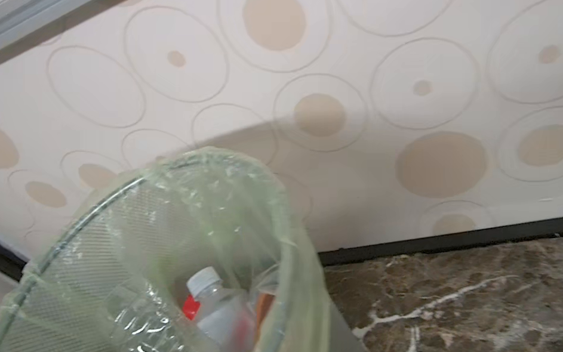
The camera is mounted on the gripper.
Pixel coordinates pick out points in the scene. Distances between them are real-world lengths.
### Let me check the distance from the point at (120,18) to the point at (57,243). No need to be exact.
204 millimeters.

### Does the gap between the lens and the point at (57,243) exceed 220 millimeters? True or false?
True.

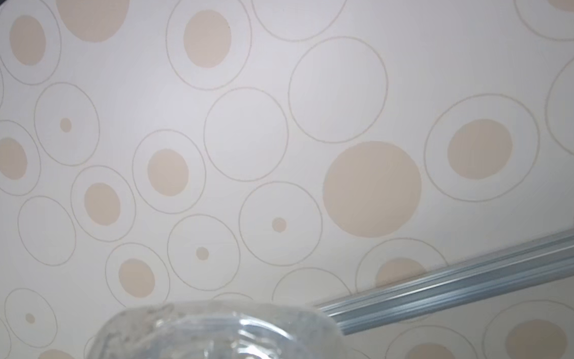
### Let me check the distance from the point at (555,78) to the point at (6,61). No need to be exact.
640 millimeters.

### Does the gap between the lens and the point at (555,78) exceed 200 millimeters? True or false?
True.

